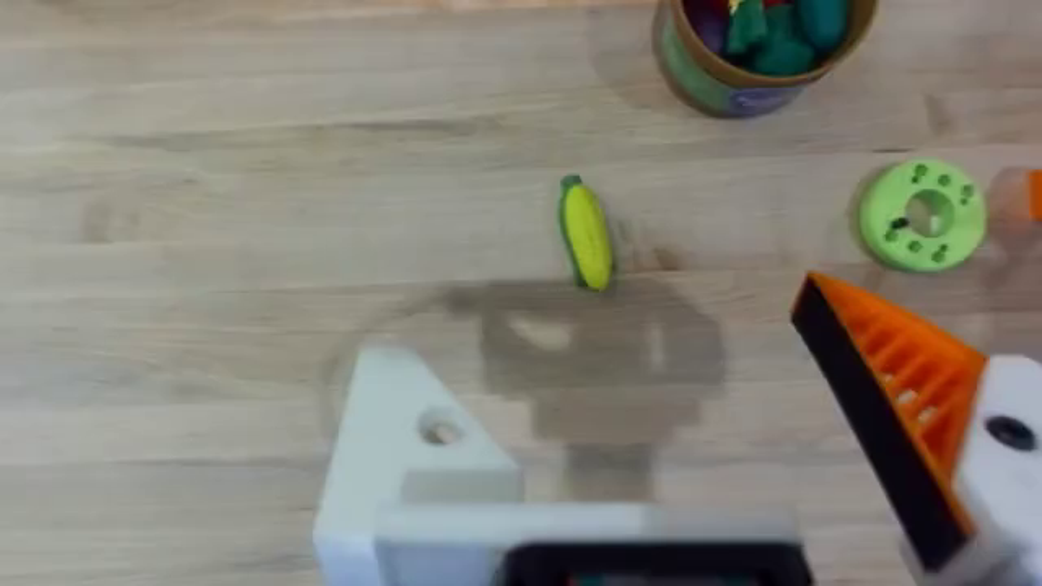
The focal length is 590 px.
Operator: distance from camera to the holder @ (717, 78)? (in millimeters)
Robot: 452 millimeters
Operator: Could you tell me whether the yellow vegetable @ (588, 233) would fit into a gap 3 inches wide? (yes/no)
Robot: yes
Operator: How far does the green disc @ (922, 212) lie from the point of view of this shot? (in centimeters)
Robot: 49.5 centimeters
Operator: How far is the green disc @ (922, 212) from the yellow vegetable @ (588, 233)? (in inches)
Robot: 11.1 inches
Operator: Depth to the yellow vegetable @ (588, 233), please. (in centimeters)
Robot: 47.5 centimeters
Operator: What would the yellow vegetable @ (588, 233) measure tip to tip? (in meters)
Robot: 0.096 meters
